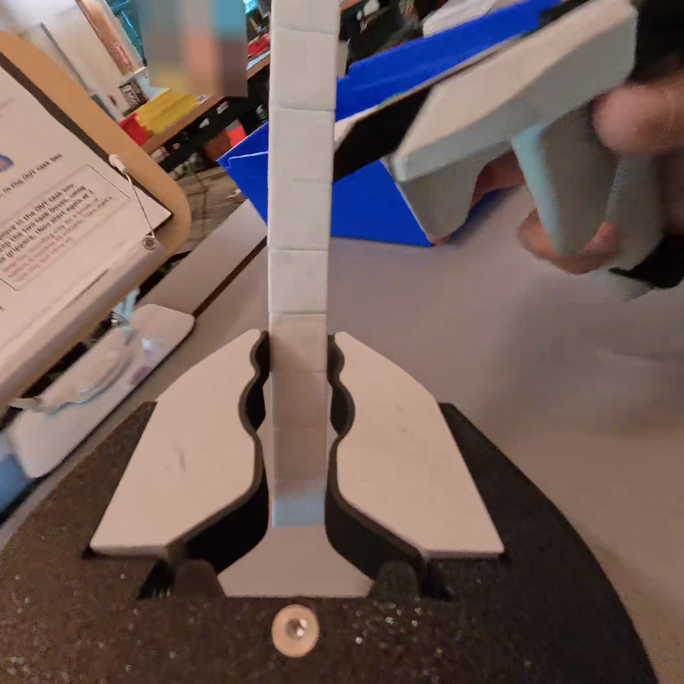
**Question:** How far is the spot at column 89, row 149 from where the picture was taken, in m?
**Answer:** Depth: 0.331 metres.

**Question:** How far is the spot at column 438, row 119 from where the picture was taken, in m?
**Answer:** Depth: 0.100 metres.

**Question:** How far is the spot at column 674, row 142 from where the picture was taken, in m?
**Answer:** Depth: 0.119 metres.

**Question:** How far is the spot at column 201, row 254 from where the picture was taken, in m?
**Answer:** Depth: 0.566 metres.

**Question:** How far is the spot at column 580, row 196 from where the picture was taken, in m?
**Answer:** Depth: 0.121 metres.

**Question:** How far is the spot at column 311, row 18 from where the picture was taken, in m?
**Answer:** Depth: 0.116 metres.

